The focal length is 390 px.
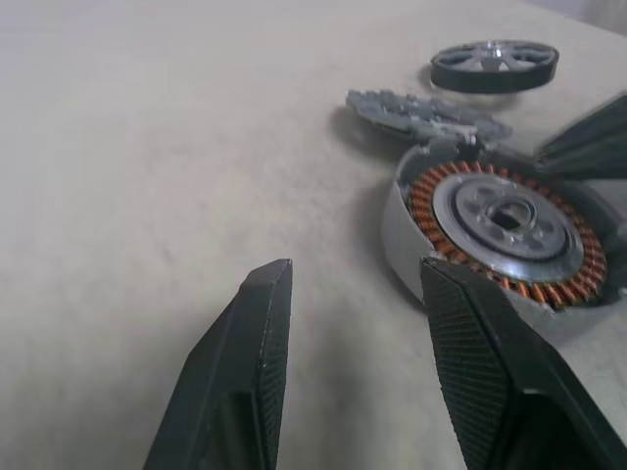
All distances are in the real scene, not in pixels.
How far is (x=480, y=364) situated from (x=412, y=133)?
107mm

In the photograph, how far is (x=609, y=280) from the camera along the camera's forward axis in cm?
11.4

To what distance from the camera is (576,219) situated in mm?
129

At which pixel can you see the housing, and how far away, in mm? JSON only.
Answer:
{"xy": [501, 236], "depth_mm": 114}

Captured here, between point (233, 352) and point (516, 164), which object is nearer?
point (233, 352)

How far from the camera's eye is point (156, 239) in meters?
0.124

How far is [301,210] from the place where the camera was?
140 millimetres

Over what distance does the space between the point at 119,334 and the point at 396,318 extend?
75 millimetres

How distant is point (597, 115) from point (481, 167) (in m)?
0.039

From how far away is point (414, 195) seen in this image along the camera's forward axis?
0.127 metres

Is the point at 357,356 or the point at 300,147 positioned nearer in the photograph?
the point at 357,356

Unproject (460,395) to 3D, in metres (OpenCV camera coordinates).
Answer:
(0.028, 0.030, 0.073)

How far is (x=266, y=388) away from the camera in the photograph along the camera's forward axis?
0.211 ft

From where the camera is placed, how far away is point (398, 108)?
179mm

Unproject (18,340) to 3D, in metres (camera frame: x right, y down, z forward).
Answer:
(-0.074, 0.026, 0.096)

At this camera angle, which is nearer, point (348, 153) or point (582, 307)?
point (582, 307)

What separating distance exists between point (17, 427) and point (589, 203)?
0.173 meters

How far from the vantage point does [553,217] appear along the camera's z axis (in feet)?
0.408
